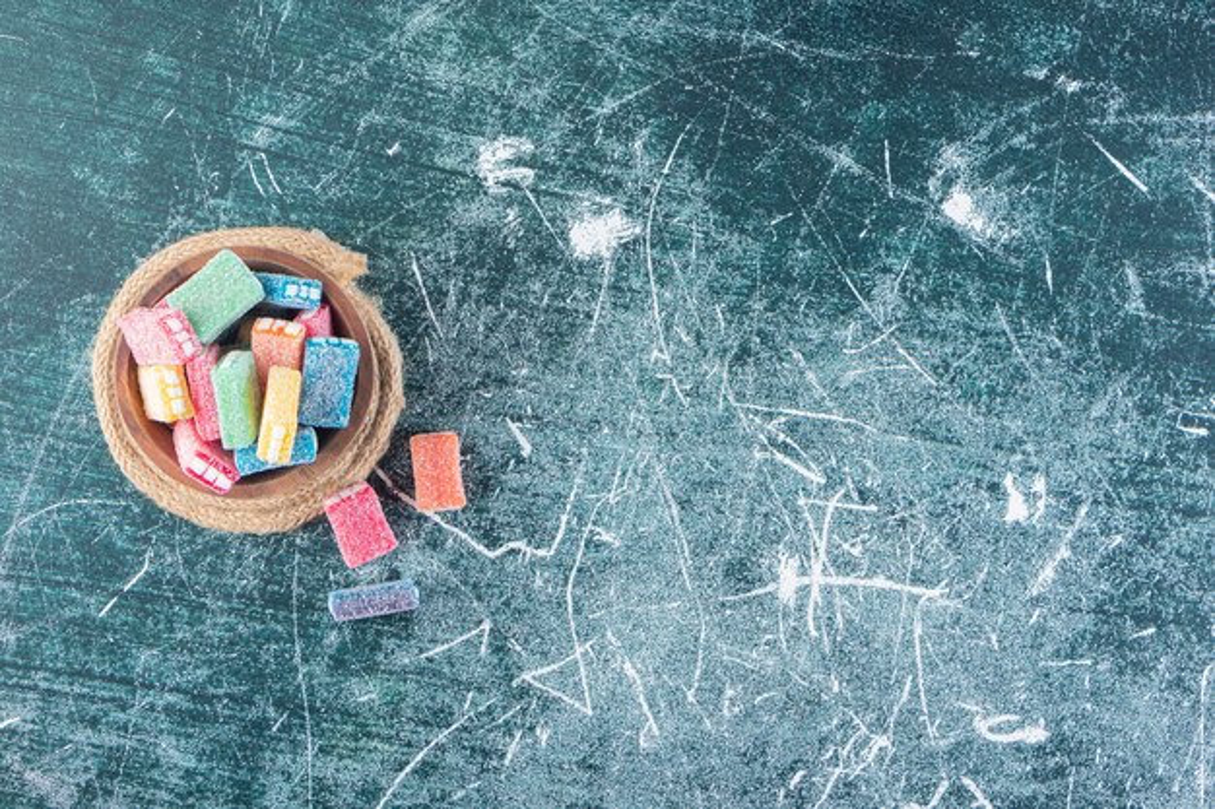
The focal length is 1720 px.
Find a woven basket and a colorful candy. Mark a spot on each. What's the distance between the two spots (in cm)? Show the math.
Woven basket: pixel (334, 445), depth ≈ 63.8 cm
Colorful candy: pixel (218, 295), depth ≈ 61.7 cm
Difference across the image ≈ 6.7 cm
Depth difference = 63.8 - 61.7 = 2.1 cm
Straight-line distance = √(difference across the image² + depth difference²) = √(6.7² + 2.1²) = 7.0 cm
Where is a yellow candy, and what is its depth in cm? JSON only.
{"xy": [280, 416], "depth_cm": 60.9}
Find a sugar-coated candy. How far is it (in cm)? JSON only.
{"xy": [204, 392], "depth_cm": 62.2}
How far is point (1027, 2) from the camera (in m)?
0.73
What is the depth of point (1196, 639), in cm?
73.1
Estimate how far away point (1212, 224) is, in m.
0.74
